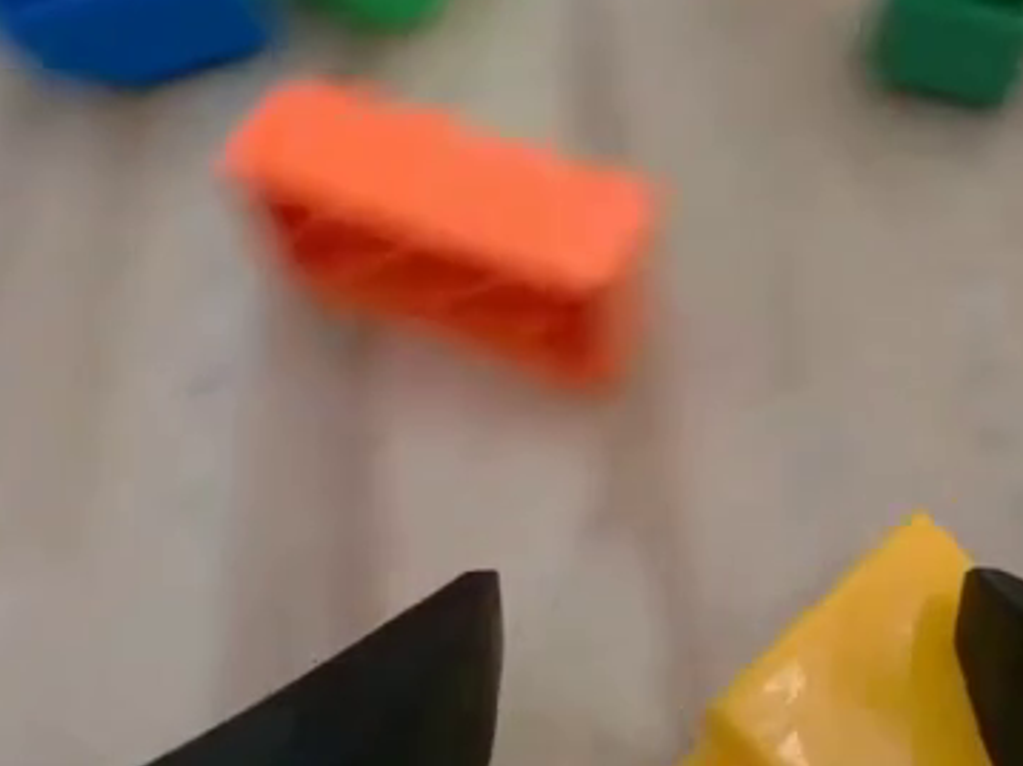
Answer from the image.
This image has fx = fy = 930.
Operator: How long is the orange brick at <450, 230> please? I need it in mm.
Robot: 60mm
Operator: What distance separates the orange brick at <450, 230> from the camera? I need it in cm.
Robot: 12cm
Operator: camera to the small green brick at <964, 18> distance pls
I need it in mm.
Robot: 157mm
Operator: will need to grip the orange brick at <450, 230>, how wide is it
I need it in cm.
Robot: 3cm
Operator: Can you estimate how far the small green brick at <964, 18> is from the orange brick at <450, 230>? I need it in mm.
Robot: 98mm
